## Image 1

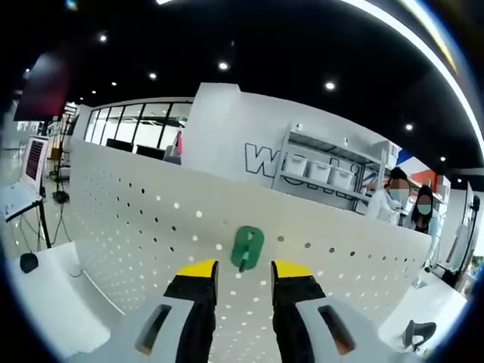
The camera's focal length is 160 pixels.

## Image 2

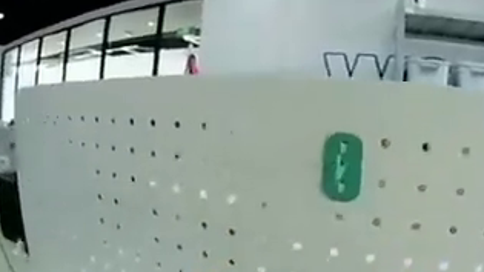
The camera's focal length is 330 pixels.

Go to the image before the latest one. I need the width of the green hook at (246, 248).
1.0 inches
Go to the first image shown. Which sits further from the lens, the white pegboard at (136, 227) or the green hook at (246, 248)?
the white pegboard
